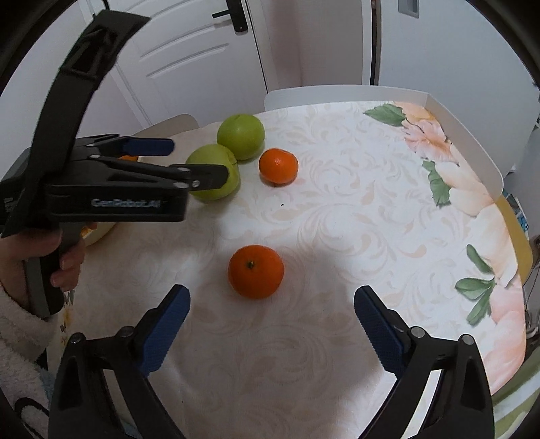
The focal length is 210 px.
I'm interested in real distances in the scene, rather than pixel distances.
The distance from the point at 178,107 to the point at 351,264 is 1254 millimetres.
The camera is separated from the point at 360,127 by 223 millimetres.
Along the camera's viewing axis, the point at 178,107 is 965 millimetres out.
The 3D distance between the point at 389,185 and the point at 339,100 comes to 156 millimetres.
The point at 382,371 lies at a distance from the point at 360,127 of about 261 millimetres.
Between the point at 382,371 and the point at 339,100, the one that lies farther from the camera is the point at 339,100.
